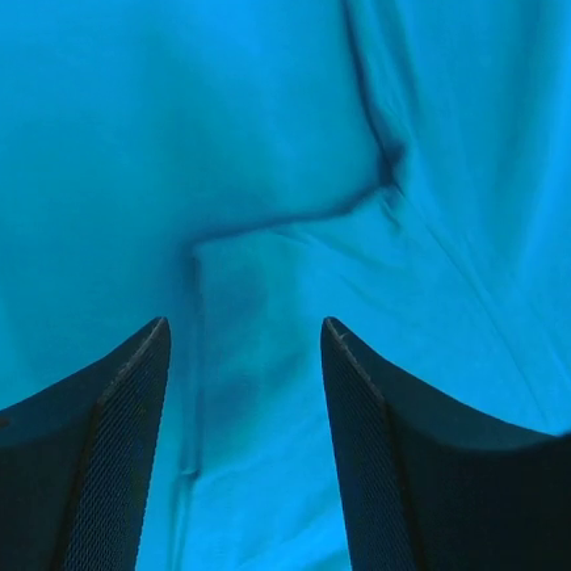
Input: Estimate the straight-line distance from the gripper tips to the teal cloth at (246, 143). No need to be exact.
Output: 2 in in a straight line.
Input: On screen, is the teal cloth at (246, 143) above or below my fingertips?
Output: The teal cloth at (246, 143) appears above the fingertips in the frame.
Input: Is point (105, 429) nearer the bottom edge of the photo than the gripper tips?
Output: Yes.
